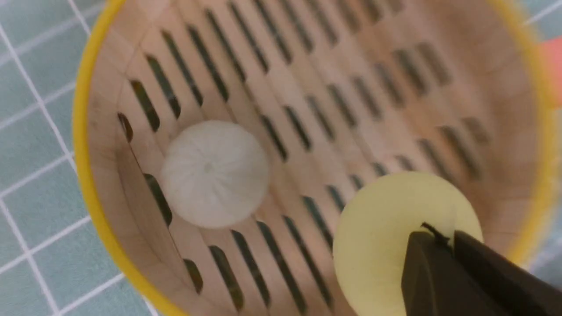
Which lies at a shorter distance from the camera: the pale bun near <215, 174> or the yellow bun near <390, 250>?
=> Closer: the yellow bun
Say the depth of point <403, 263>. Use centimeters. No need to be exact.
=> It's about 11 centimeters away.
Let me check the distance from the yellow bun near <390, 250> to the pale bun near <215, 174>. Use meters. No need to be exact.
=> About 0.09 meters.
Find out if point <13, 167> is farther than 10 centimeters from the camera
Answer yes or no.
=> Yes.
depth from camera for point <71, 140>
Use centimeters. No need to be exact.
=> 25 centimeters, roughly.
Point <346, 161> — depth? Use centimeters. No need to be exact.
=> Somewhere near 21 centimeters.
